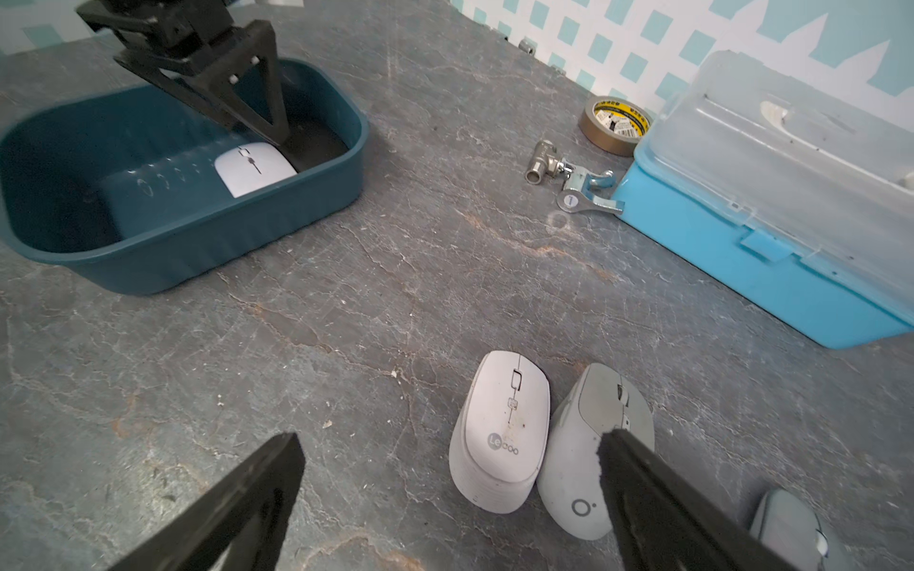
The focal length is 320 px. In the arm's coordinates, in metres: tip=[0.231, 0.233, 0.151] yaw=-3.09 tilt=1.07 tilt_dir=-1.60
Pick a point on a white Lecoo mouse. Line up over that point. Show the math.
White Lecoo mouse: pixel (503, 426)
Spot straight below the gripper: (423, 488)
Gap right in the picture ≈ 0.050 m
Gap up in the picture ≈ 0.031 m
Picture right, in the arm's axes = (cos(yaw), sin(yaw)) = (cos(-3.09), sin(-3.09)) = (-0.999, -0.052)
Picture up, in the arm's axes = (-sin(yaw), cos(yaw)) = (0.052, -0.999)
Move = gap right × picture right + gap up × picture up = 0.050 × (-0.999, -0.052) + 0.031 × (0.052, -0.999) = (-0.048, -0.034) m
Goal = tip + move = (0.231, 0.233) + (-0.048, -0.034) = (0.183, 0.199) m
Distance to move = √((-0.048)² + (-0.034)²) = 0.059 m
Already lined up (within 0.02 m)? 0.059 ≥ 0.02, so no
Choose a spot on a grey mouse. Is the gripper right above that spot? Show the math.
Grey mouse: pixel (573, 460)
Spot straight below the gripper: (423, 488)
Gap right in the picture ≈ 0.092 m
Gap up in the picture ≈ 0.013 m
Picture right, in the arm's axes = (cos(yaw), sin(yaw)) = (cos(-3.09), sin(-3.09)) = (-0.999, -0.052)
Picture up, in the arm's axes = (-sin(yaw), cos(yaw)) = (0.052, -0.999)
Move = gap right × picture right + gap up × picture up = 0.092 × (-0.999, -0.052) + 0.013 × (0.052, -0.999) = (-0.091, -0.018) m
Goal = tip + move = (0.231, 0.233) + (-0.091, -0.018) = (0.140, 0.215) m
Distance to move = √((-0.091)² + (-0.018)²) = 0.093 m
Lined up (within 0.02 m)? 0.093 ≥ 0.02, so no
